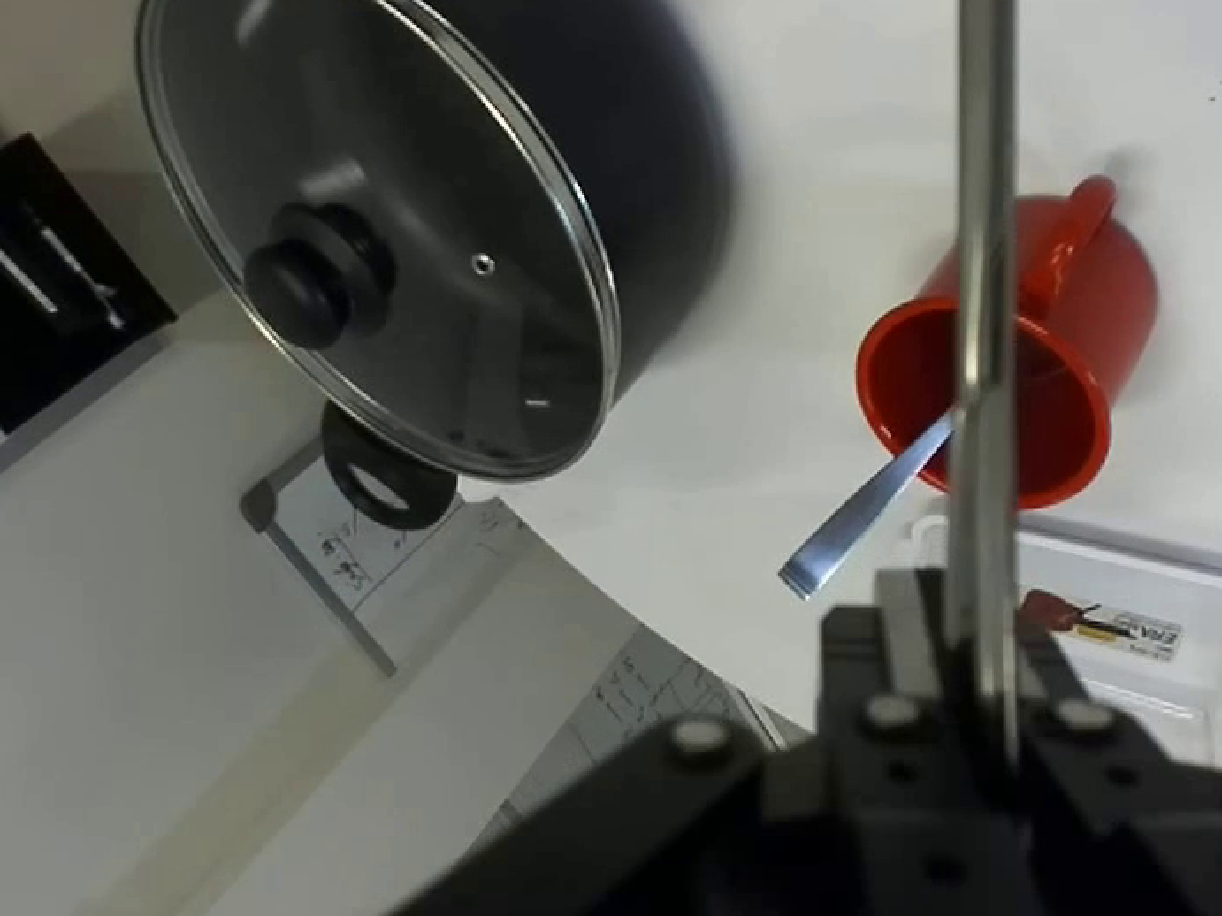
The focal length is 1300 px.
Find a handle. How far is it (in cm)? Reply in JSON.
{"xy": [398, 487], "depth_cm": 65.0}
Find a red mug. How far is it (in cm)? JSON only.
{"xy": [1081, 266], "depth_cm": 43.3}
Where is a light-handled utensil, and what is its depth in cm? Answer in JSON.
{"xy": [830, 543], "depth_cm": 48.3}
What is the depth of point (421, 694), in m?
1.33
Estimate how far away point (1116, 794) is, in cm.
11.8
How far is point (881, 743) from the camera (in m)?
0.13
